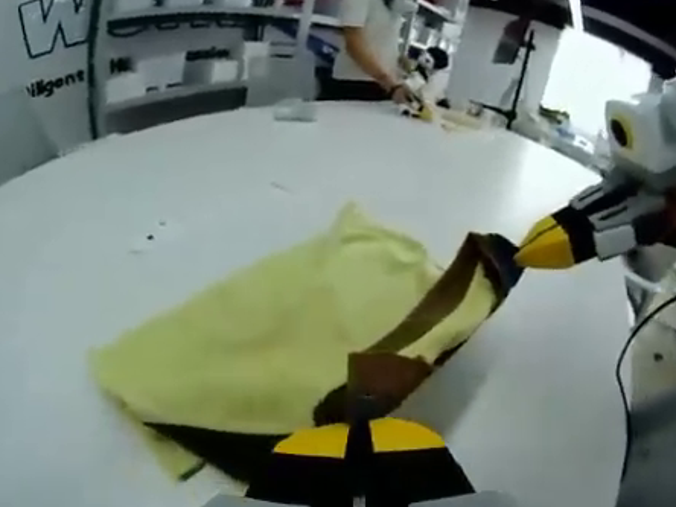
the surface at [286, 343] to the person @ [367, 35] dist	146.4cm
the surface at [582, 334] vs the yellow garment @ [261, 334] farther	the surface at [582, 334]
the surface at [582, 168] distance from viewpoint	132.1cm
3D dist the yellow garment @ [261, 334] to the surface at [582, 168]	180.0cm
depth to the surface at [491, 459]	19.7cm
range to the person @ [367, 35]	124.0cm
